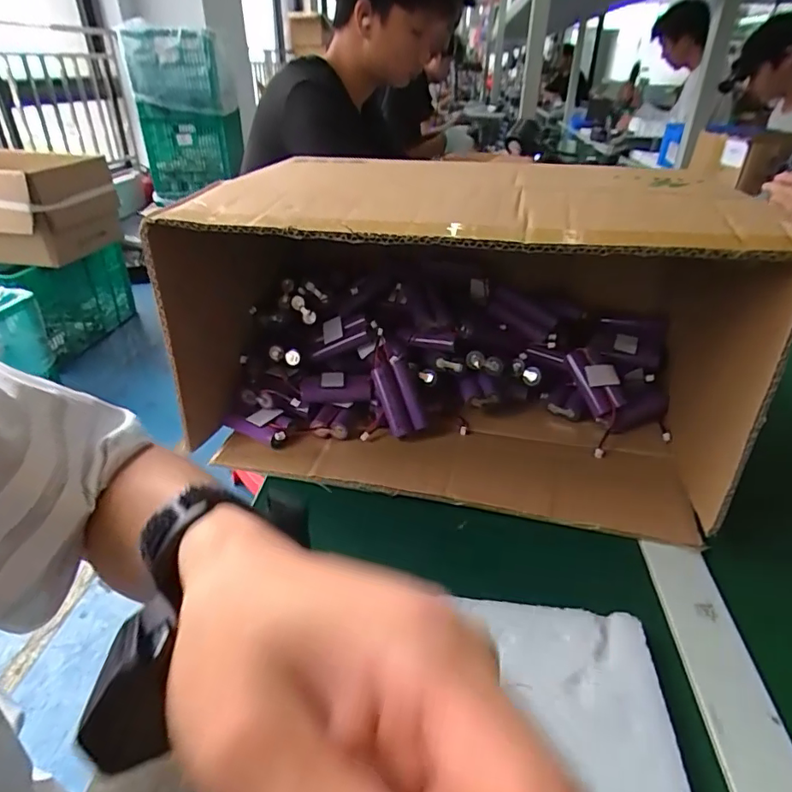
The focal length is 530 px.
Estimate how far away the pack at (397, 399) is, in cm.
48.2
